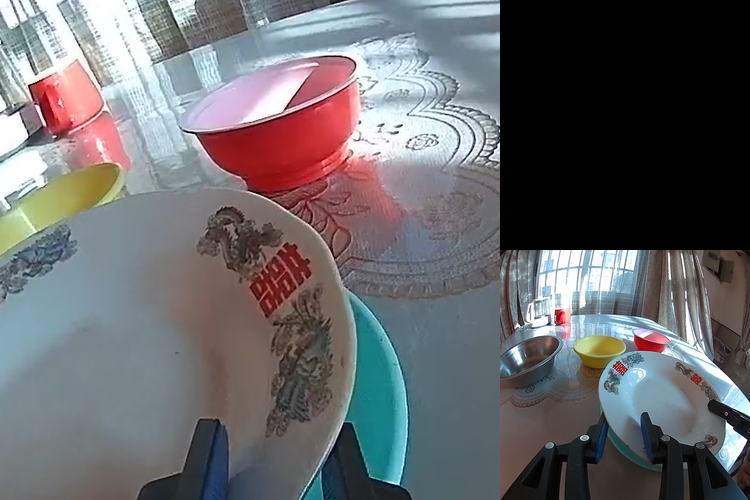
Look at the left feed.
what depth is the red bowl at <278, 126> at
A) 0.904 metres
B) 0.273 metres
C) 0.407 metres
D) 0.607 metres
B)
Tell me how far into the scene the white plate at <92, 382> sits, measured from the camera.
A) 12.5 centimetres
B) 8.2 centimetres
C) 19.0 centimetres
C)
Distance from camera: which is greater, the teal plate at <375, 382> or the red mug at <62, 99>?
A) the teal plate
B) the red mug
B)
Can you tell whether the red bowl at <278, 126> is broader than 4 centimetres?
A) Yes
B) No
A)
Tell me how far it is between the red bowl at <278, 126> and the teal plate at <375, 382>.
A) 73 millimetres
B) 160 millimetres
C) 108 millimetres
B)
